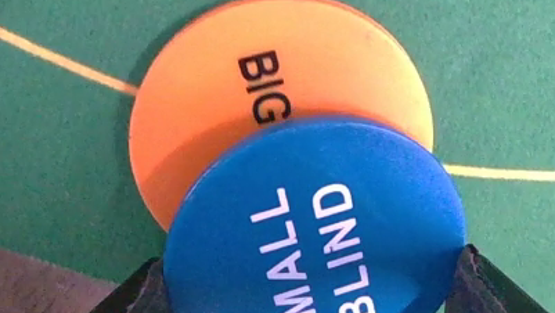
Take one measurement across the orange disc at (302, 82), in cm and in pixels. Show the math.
Physical size ≈ 4.5 cm
Edges: (129, 136), (404, 52)
Apparent size = √((404 - 129)² + (136 - 52)²) = 288 px
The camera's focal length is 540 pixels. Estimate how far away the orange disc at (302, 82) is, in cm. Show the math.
Distance from the camera = focal length × physical size / apparent size = 540 × 4.5 / 288 = 8.4 cm
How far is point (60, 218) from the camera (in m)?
0.093
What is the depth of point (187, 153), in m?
0.086
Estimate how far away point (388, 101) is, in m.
0.086
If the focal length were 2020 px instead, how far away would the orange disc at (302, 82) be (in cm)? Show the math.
Distance from the camera = focal length × physical size / apparent size = 2020 × 4.5 / 288 = 31.6 cm
